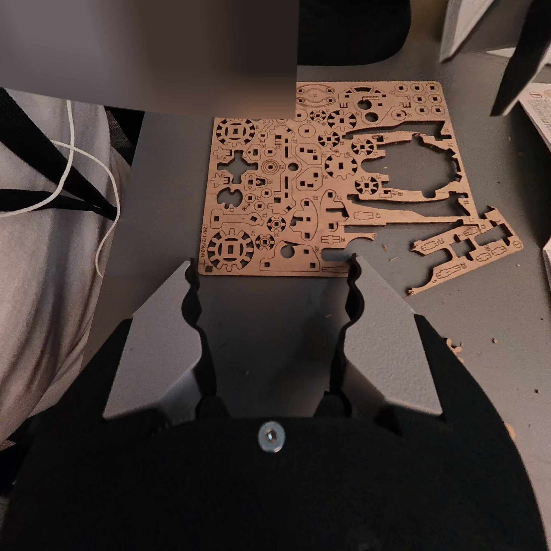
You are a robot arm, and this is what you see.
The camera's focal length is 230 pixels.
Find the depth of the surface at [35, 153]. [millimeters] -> about 110mm
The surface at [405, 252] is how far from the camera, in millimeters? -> about 152mm
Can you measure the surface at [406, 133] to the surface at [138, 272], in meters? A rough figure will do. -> about 0.22m
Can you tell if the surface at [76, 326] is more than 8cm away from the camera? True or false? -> true
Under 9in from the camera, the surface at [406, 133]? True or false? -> true
